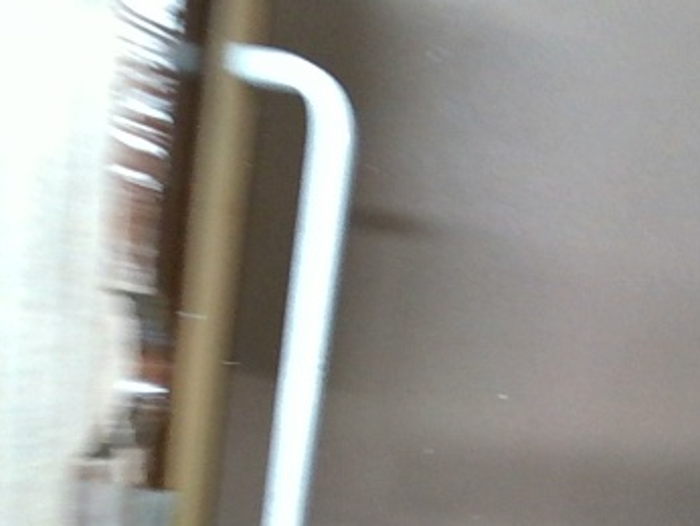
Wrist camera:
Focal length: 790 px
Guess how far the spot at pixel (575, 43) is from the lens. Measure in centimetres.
34 cm
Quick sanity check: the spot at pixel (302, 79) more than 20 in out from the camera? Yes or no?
no
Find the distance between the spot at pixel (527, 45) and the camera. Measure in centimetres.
34 cm
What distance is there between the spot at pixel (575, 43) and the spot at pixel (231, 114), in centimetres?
20 cm
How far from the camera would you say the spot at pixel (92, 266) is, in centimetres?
23 cm
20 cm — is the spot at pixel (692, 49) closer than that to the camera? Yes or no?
no
